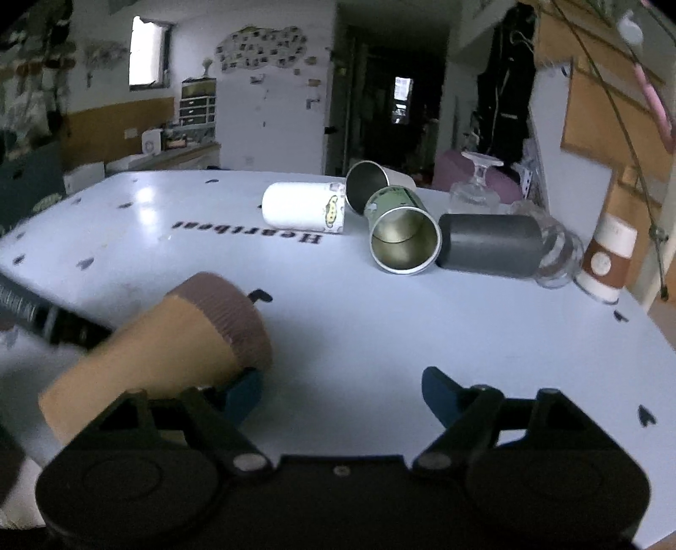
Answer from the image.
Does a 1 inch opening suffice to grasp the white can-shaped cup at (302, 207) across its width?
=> No.
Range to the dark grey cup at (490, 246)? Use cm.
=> About 30.0 centimeters.
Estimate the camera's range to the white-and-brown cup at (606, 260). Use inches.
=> Around 11.3 inches.
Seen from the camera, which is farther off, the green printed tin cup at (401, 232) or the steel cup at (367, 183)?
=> The farther one is the steel cup.
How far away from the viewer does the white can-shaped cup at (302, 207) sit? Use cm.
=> The depth is 35.4 centimeters.
